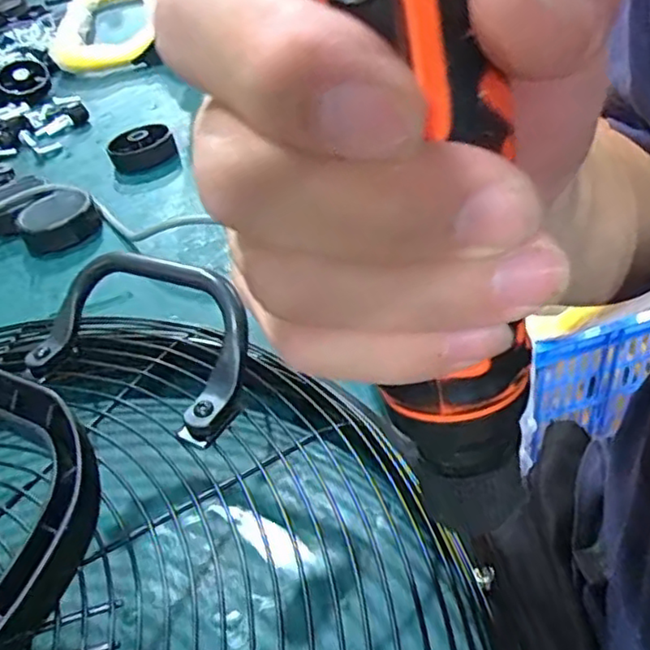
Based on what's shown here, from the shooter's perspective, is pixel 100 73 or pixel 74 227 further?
pixel 100 73

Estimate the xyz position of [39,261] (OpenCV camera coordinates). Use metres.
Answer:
(-0.232, -0.052, 0.519)

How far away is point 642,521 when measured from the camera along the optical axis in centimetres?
28.5

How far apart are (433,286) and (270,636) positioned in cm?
20.9

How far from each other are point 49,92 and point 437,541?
0.805 m

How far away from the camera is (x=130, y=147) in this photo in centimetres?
62.7

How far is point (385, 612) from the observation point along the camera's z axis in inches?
10.63

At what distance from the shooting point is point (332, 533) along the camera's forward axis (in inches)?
11.68

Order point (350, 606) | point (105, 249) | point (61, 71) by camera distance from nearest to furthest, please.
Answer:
point (350, 606)
point (105, 249)
point (61, 71)

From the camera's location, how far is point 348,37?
94mm

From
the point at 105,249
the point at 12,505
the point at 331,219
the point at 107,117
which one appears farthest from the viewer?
the point at 107,117

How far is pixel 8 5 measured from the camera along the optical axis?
1.147 m

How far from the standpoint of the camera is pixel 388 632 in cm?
26.5

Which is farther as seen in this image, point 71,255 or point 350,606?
point 71,255

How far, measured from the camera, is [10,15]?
3.628ft

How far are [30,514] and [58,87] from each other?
797 millimetres

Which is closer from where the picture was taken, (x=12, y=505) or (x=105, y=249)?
(x=12, y=505)

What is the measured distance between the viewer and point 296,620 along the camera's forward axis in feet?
0.894

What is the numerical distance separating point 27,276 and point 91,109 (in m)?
0.346

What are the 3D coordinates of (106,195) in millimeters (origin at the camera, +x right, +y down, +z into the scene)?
(-203, -121, 594)

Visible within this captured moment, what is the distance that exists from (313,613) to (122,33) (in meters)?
1.057

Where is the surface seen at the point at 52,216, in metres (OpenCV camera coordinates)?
(-0.227, -0.091, 0.531)

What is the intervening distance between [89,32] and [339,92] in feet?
3.605
